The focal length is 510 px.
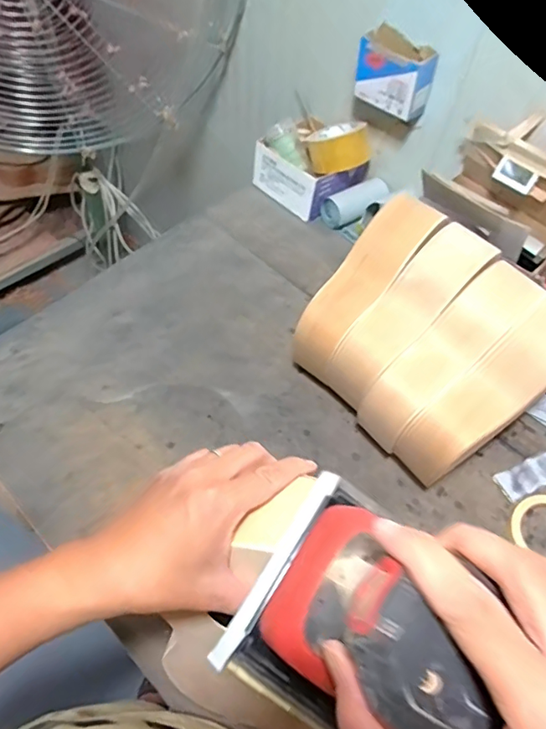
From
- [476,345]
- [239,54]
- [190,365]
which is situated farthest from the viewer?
[239,54]

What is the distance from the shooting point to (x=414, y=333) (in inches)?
24.39

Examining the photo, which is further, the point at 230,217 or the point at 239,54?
the point at 239,54

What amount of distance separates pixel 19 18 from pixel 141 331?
0.57 metres

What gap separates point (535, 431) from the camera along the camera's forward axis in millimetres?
742

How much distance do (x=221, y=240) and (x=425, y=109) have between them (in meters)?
0.40

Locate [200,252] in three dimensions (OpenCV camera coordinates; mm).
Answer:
(-125, -194, 887)

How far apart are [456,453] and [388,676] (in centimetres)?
40.0

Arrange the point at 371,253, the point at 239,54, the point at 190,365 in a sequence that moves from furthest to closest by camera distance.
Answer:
the point at 239,54 > the point at 190,365 > the point at 371,253

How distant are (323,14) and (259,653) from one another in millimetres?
963

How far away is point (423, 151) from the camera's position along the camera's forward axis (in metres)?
0.88

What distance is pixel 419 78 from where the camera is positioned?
741 mm

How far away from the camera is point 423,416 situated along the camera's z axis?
582 mm

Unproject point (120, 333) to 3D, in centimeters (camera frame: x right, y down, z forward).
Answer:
(-23.4, -4.8, 78.5)

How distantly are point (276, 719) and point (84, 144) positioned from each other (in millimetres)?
1128

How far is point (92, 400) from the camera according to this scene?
2.361 ft

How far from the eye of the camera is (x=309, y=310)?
64.9 cm

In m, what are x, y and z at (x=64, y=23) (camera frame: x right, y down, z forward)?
(-0.376, -0.613, 0.921)

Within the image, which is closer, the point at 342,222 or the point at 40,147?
the point at 342,222

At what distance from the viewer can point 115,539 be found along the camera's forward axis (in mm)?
325

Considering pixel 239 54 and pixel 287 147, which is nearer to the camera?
pixel 287 147

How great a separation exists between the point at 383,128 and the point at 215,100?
479mm

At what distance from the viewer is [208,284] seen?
851mm
